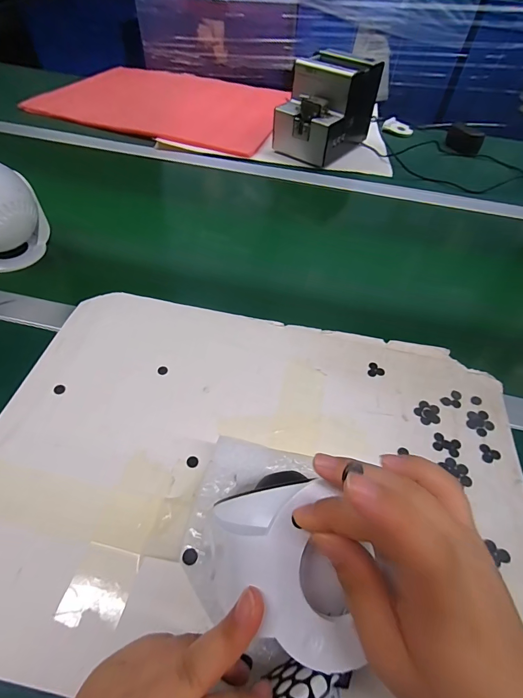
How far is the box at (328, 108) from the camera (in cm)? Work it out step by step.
Edge pixels: (338, 52), (311, 165)
Physical size ~ 23.2 cm
Size in pixels = sqrt((338 - 311)**2 + (165 - 52)**2) = 116 px
Focal length ~ 360 px
Distance from the camera = focal length * physical size / size in pixels = 360 * 23.2 / 116 = 72.0 cm
